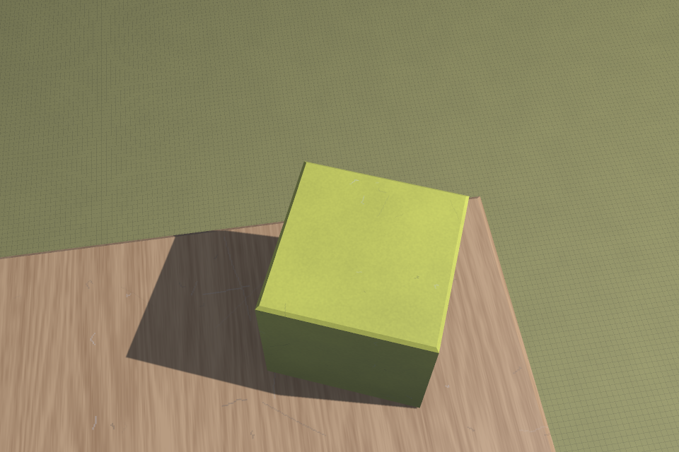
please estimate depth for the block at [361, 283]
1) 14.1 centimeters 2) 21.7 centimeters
2
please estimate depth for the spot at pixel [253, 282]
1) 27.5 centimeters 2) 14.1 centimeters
1
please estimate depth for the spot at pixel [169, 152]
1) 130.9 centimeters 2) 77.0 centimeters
1
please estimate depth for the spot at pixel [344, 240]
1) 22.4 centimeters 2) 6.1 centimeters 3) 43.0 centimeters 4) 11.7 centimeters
1
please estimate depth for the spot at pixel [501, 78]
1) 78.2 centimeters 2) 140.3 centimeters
2
